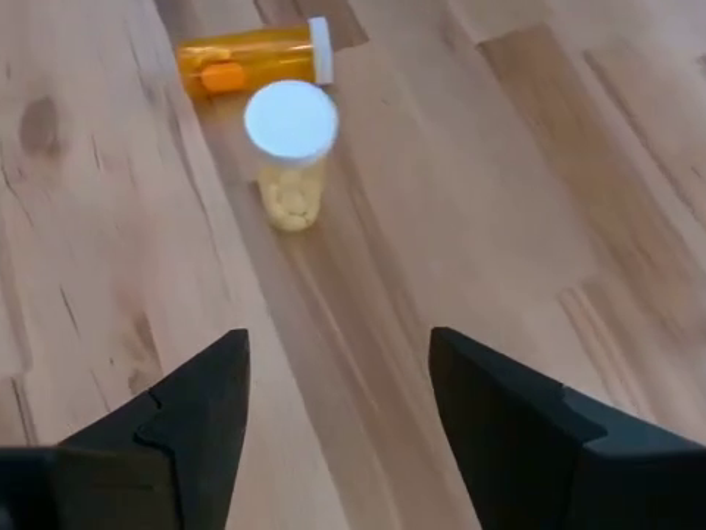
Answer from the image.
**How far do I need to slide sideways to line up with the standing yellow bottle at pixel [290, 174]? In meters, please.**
0.014 meters left

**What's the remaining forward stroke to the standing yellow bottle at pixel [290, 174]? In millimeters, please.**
51 millimeters

